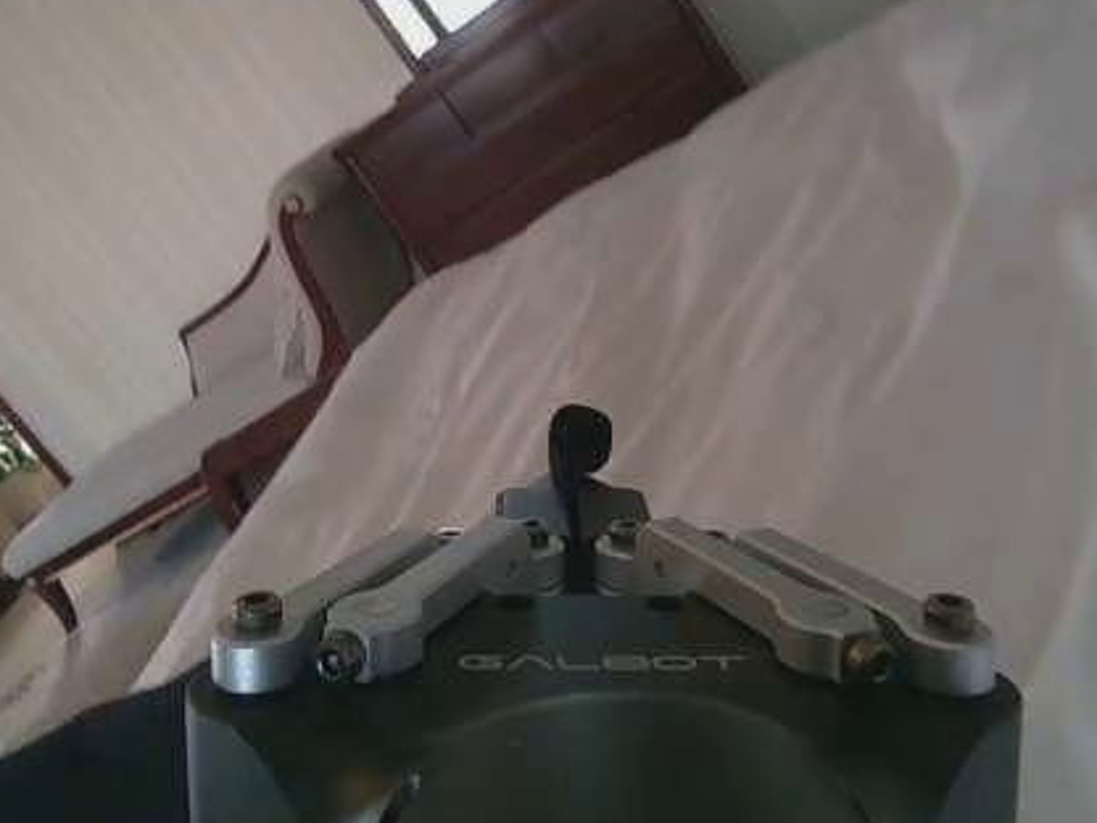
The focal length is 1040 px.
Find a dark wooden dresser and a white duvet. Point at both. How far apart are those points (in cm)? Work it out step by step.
Dark wooden dresser: pixel (584, 75), depth ≈ 302.9 cm
White duvet: pixel (987, 312), depth ≈ 60.1 cm
Difference in the image plane ≈ 60.1 cm
Depth difference = 302.9 - 60.1 = 242.8 cm
Straight-line distance = sqrt(difference in the image plane^2 + depth difference^2) = sqrt(60.1^2 + 242.8^2) = 250.1 cm
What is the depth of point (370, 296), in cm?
340.5
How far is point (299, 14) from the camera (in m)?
3.608
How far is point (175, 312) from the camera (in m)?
4.106
